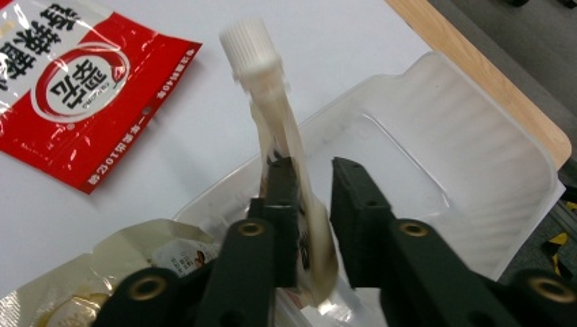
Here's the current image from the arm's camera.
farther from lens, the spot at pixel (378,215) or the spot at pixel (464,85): The spot at pixel (464,85).
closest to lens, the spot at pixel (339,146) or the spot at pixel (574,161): The spot at pixel (339,146).
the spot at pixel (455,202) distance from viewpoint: 268 millimeters.
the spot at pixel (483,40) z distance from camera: 1300 millimeters.
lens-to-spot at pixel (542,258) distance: 983 millimeters.
